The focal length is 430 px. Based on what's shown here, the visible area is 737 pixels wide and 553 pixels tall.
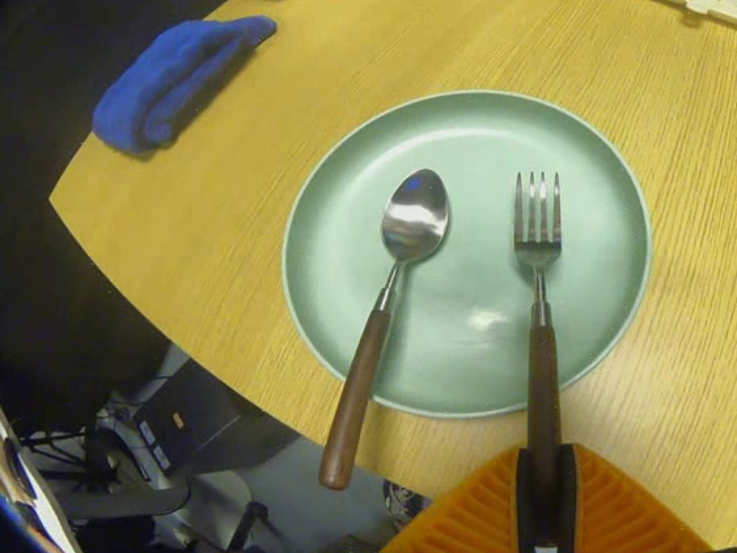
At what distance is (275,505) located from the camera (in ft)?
3.560

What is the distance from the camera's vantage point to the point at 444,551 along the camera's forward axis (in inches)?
3.17

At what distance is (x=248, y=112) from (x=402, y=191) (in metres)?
0.226

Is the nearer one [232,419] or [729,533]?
[729,533]

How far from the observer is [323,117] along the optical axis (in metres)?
0.336

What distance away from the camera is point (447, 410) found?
0.193 meters

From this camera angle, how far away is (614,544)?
2.66 inches

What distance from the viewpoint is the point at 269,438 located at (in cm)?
97.2

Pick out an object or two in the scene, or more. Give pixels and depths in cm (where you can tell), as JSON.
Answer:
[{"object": "pale green plate", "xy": [593, 188], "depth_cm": 22.1}, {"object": "spoon", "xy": [414, 216], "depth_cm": 25.0}, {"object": "blue cloth", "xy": [173, 79]}, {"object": "fork", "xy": [537, 227], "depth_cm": 21.2}]

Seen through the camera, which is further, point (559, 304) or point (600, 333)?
point (559, 304)

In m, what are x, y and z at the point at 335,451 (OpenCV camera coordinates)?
(-0.020, 0.086, 0.176)

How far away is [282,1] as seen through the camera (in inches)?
18.51

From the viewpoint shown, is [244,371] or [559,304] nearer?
[559,304]

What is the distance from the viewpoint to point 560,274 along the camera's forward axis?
0.705 feet

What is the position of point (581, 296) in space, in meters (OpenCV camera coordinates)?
(0.110, 0.012, 0.204)

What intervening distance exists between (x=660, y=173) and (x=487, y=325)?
0.158 m

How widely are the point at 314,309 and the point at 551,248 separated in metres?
0.139

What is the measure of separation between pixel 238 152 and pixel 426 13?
0.235 metres
